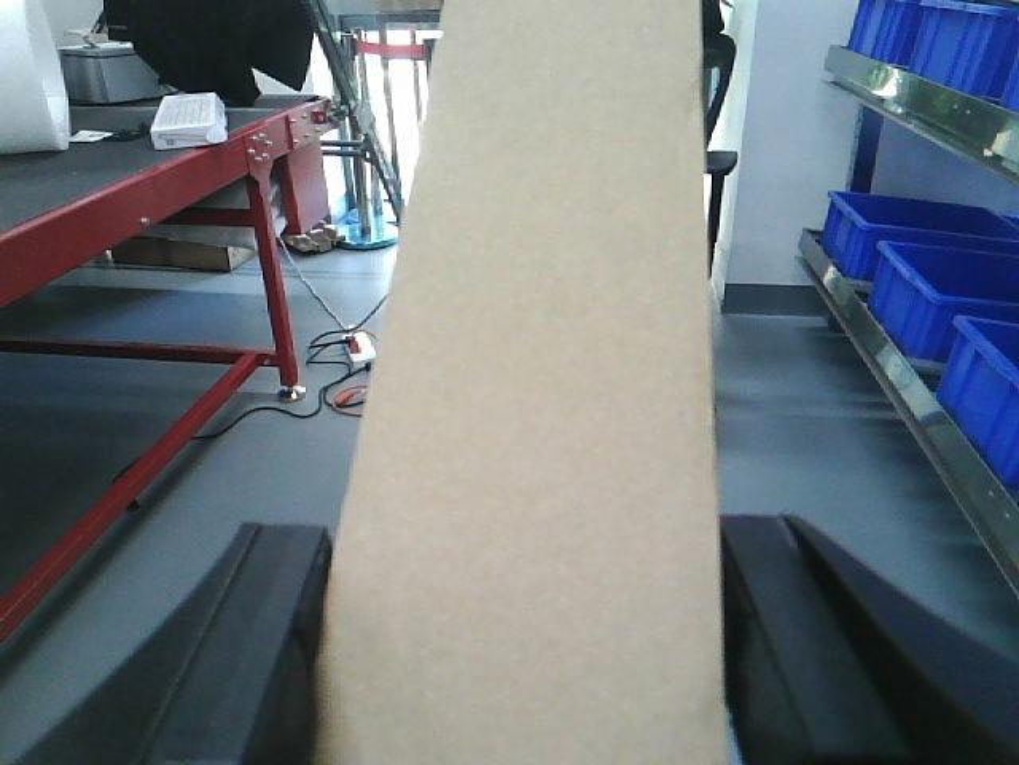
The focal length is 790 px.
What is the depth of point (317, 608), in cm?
9.0
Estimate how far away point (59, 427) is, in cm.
220.6
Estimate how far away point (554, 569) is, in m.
0.090
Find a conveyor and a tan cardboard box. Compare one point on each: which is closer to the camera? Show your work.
Conveyor: at (96, 182), depth ≈ 150.1 cm
Tan cardboard box: at (542, 400), depth ≈ 9.8 cm
Comparison: 9.8 < 150.1
Answer: tan cardboard box
